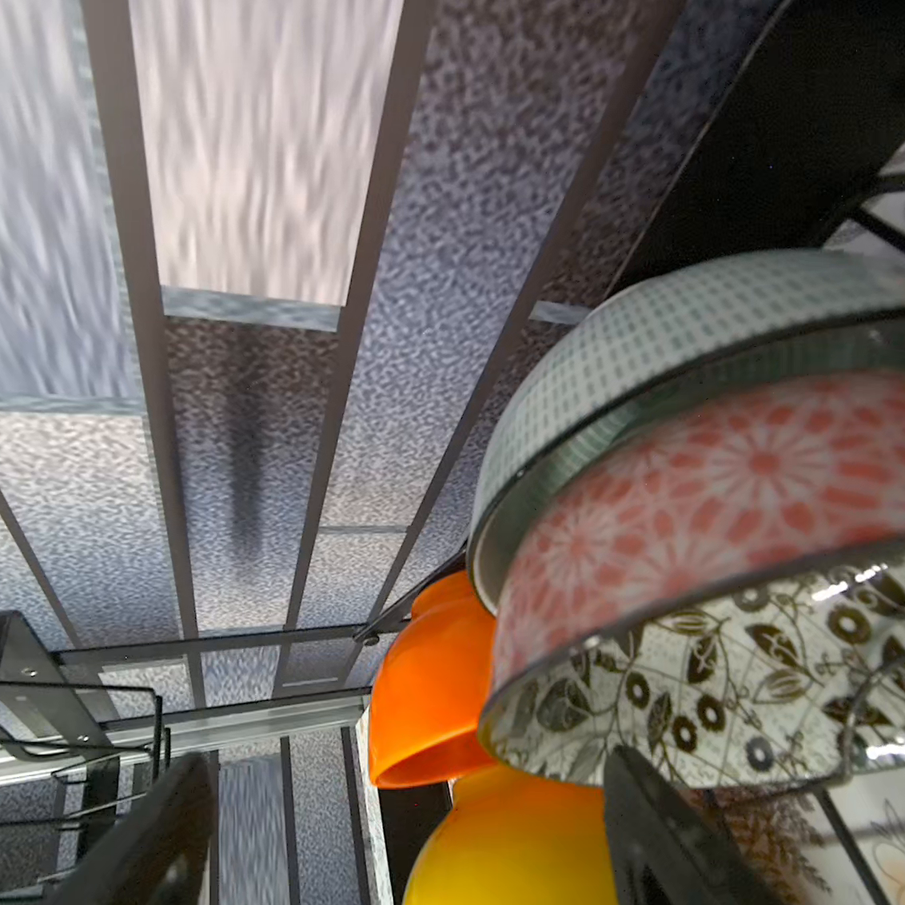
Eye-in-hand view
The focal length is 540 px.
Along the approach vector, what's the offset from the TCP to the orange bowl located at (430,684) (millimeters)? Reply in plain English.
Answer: Along where the gripper points, the separation between its tips and the orange bowl located at (430,684) is 71 millimetres.
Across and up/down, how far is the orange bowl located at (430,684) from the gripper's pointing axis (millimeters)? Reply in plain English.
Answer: The in-plane displacement from the gripper axis to the orange bowl located at (430,684) amounts to 8 millimetres to the right and 53 millimetres down.
